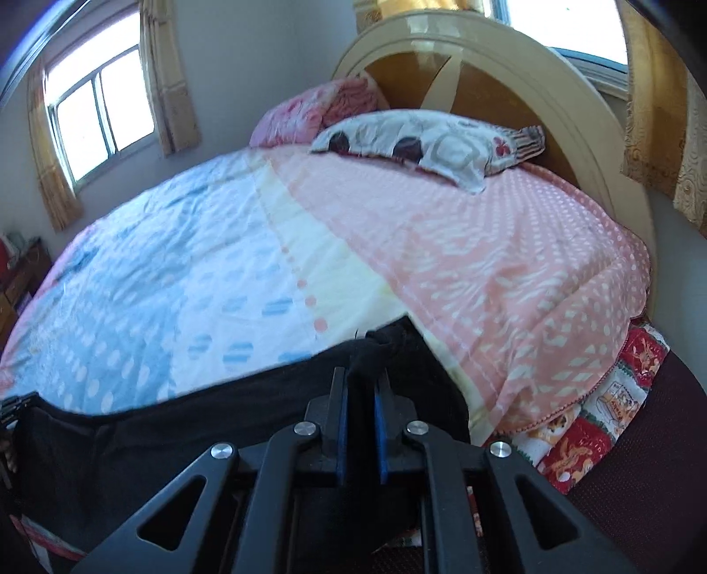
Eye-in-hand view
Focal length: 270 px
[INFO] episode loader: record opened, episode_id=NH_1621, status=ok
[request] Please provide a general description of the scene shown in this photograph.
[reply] The photograph shows a bedroom with a large bed, patterned bedding and a curved headboard, with curtained windows letting in daylight. In the foreground, the jaws of a gripper are closed on a piece of dark fabric that lies across the edge of the bed.
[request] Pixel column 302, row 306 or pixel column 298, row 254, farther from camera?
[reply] Pixel column 298, row 254.
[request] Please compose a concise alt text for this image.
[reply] A gripper holds a dark cloth at the edge of a bed in a daylit bedroom.
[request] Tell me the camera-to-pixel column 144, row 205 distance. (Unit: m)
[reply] 0.822 m.
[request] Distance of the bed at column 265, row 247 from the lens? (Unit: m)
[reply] 0.364 m.
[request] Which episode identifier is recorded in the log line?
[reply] The episode identifier recorded in the log line is NH_1621.
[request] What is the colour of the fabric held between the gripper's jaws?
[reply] The fabric held between the gripper's jaws is black.
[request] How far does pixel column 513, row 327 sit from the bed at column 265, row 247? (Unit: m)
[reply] 0.324 m.
